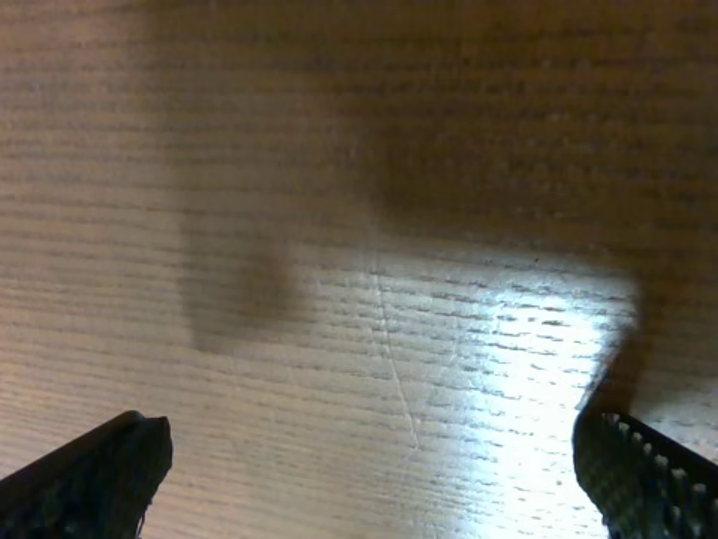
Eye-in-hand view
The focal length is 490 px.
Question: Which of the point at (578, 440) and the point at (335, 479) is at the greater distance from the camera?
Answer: the point at (335, 479)

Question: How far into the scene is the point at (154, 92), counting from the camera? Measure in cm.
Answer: 8.3 centimetres

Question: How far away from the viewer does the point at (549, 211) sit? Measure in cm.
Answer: 7.5 centimetres

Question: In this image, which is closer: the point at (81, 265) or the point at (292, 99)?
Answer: the point at (292, 99)

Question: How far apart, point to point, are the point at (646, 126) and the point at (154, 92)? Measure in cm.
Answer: 7.7 centimetres

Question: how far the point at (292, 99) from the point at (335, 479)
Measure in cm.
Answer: 9.2 centimetres

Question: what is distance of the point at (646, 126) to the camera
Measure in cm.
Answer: 6.5 centimetres

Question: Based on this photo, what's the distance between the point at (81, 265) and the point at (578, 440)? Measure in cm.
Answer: 11.1 centimetres

